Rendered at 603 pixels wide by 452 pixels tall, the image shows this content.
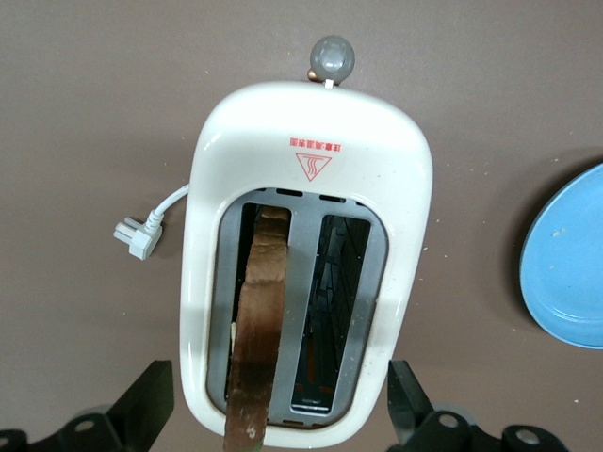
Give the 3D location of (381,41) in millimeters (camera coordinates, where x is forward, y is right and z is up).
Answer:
(305, 64, 158)

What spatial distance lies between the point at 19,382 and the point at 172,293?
22.2 centimetres

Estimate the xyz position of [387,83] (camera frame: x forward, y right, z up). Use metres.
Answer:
(0.315, 0.072, 0.127)

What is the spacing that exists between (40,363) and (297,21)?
448 millimetres

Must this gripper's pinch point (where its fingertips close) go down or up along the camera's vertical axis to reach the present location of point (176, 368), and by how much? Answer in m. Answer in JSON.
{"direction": "down", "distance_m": 0.093}

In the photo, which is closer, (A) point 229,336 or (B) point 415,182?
(B) point 415,182

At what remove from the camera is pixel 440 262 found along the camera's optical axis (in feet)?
1.200

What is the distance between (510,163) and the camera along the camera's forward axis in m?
0.334

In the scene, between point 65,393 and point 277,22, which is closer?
point 277,22

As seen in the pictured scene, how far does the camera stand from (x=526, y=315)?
1.258ft

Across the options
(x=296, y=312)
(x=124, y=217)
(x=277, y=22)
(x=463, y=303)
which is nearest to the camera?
(x=296, y=312)

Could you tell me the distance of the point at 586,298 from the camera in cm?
36.6

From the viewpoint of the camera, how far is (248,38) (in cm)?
30.4

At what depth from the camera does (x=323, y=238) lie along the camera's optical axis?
205 mm

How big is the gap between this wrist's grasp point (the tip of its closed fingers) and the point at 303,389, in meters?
0.083

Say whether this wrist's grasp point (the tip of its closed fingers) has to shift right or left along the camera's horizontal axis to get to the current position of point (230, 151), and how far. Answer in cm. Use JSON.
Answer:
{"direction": "left", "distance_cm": 2.5}

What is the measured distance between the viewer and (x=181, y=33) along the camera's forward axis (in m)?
0.303

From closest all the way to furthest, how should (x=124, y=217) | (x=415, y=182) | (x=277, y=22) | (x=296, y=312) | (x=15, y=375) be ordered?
1. (x=415, y=182)
2. (x=296, y=312)
3. (x=277, y=22)
4. (x=124, y=217)
5. (x=15, y=375)

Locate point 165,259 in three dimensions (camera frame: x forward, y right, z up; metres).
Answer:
(0.366, -0.140, -0.030)

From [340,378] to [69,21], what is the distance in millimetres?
350

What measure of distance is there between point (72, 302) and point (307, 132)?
0.348 m

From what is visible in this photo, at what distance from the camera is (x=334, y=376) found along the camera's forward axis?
22.8 cm

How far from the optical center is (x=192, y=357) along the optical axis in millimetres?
210

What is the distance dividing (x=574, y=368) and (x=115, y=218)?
51.5cm

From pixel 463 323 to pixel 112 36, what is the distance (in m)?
0.430

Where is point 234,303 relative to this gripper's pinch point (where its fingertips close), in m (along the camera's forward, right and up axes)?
(0.041, -0.029, 0.021)

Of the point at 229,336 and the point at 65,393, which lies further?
the point at 65,393
